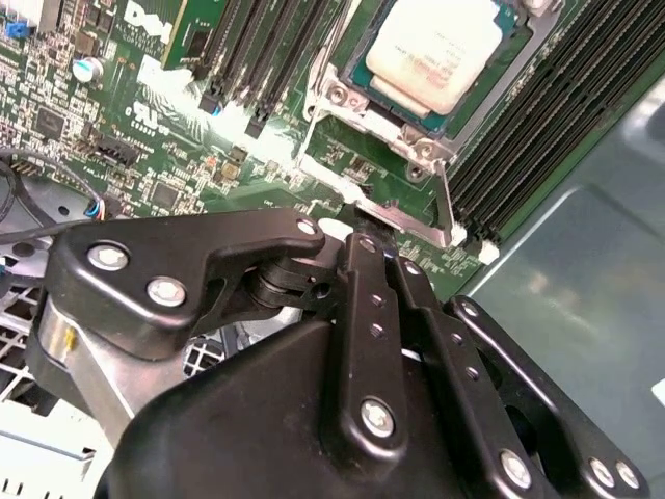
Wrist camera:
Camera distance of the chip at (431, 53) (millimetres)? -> Looks like 162 millimetres.
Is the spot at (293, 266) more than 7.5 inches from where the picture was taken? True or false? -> False.
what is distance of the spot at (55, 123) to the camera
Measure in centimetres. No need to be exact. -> 19 centimetres from the camera.
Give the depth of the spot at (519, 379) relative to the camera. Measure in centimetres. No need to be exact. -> That's 10 centimetres.
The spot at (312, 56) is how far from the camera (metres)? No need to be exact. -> I'd estimate 0.17 metres.
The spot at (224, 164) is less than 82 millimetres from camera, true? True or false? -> False.
